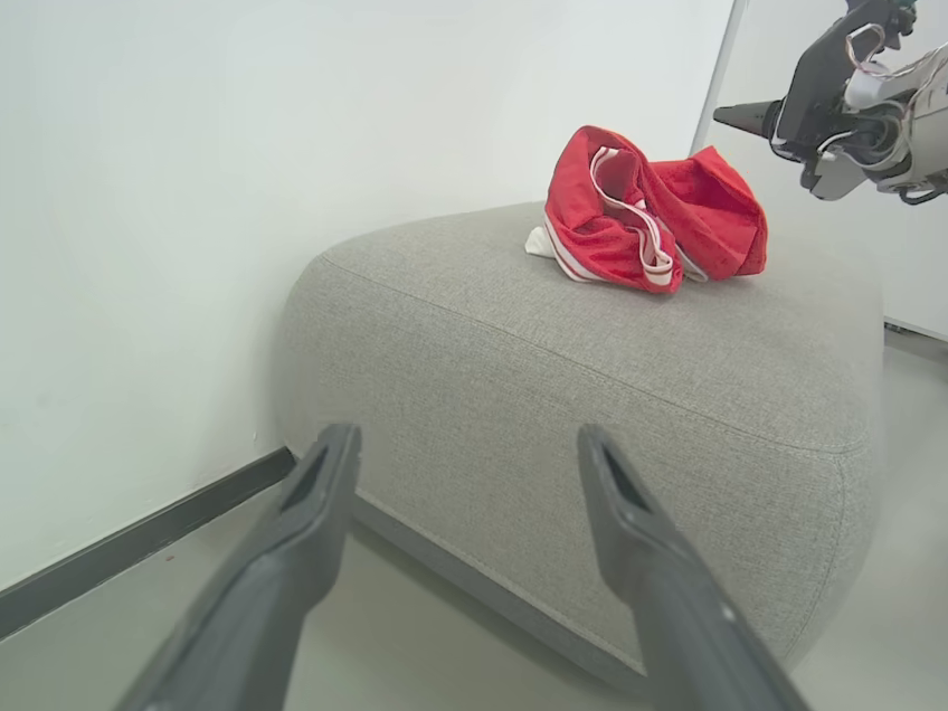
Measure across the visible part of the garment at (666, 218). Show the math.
Real size ≈ 20.1 cm
Opposite edges: (548, 197), (765, 237)
Size in pixels = √((765 - 548)² + (237 - 197)²) = 221 px
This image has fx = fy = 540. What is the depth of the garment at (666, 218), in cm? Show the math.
Distance from the camera = focal length · real size / size in pixels = 540 · 20.1 / 221 = 49.1 cm
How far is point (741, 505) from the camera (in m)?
0.363
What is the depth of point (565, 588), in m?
0.454
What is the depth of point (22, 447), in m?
0.437
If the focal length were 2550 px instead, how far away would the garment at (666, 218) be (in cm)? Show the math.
Distance from the camera = focal length · real size / size in pixels = 2550 · 20.1 / 221 = 231.9 cm
